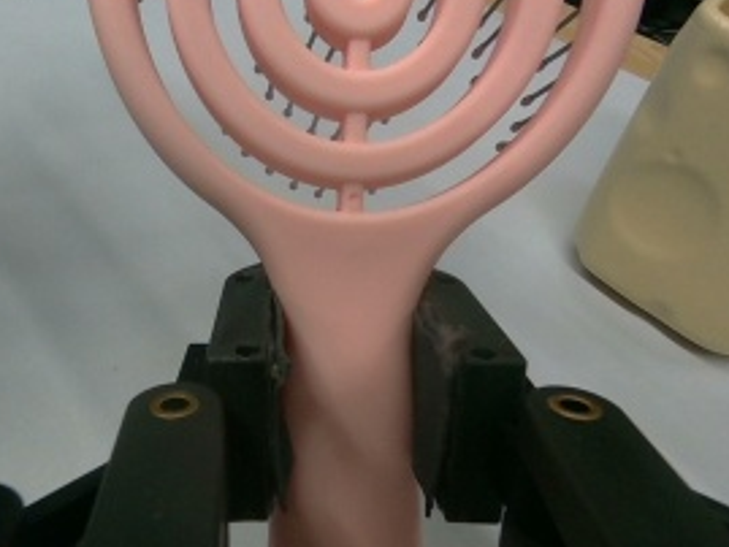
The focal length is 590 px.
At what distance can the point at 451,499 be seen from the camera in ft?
0.264

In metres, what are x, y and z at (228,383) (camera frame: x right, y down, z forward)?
(-0.017, 0.014, 0.073)

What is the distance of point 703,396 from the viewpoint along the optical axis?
0.235 m

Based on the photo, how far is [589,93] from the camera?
3.43 inches

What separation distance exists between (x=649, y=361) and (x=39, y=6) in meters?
0.420

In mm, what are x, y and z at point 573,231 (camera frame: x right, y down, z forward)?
(94, -19, 288)

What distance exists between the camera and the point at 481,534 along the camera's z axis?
0.188m

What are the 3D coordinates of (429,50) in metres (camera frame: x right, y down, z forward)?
(0.008, -0.030, 0.082)

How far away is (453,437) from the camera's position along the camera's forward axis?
0.078m

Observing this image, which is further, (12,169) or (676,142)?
(12,169)

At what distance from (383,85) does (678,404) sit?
0.656 feet

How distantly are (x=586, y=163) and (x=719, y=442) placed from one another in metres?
0.154

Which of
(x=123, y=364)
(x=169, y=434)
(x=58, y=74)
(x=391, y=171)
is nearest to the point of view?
(x=169, y=434)

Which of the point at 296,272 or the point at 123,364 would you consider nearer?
the point at 296,272

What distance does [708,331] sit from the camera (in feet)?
0.771

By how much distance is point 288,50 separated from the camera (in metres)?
0.080

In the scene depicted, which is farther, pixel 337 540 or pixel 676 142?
pixel 676 142

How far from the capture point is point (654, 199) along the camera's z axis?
0.224 metres

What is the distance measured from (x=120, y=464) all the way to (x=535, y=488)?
0.157 feet

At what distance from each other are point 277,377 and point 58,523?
32 millimetres

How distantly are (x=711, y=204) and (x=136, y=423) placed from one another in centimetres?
20.5

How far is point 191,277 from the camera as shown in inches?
9.44

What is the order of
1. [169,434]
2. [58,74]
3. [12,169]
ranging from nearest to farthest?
[169,434]
[12,169]
[58,74]
